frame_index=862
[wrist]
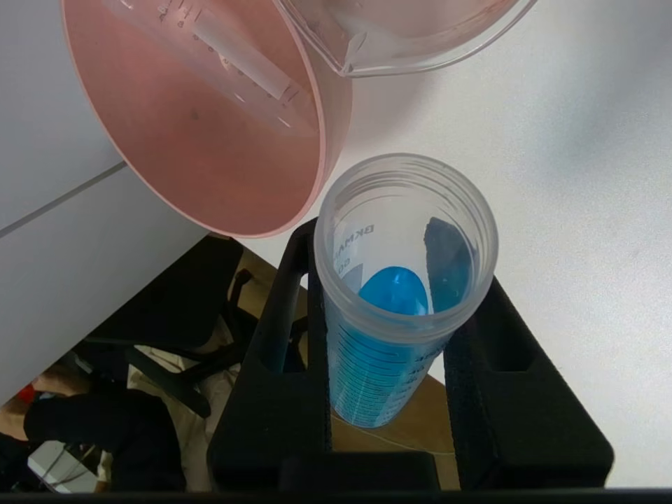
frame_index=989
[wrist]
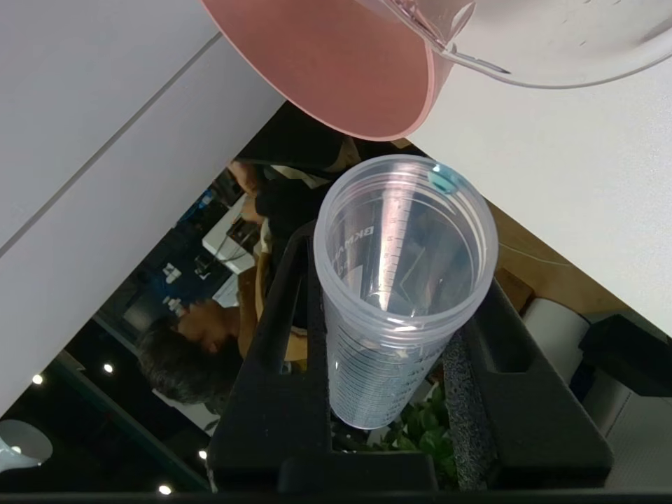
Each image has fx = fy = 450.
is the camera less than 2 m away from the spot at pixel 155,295 no
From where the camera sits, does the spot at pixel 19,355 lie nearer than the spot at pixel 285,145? yes
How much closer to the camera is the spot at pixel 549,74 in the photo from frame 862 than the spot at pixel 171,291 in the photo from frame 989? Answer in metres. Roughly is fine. 2.73 m
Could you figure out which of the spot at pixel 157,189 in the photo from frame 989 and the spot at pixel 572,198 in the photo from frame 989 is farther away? the spot at pixel 157,189 in the photo from frame 989
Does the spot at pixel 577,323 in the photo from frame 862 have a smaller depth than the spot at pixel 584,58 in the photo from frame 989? no
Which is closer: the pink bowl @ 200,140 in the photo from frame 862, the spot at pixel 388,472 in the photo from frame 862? the spot at pixel 388,472 in the photo from frame 862
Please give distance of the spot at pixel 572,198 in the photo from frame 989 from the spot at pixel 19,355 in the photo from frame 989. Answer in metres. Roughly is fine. about 0.60 m
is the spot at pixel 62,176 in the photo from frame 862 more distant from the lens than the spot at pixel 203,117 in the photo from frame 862 yes
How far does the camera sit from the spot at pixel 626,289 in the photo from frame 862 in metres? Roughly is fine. about 0.24 m
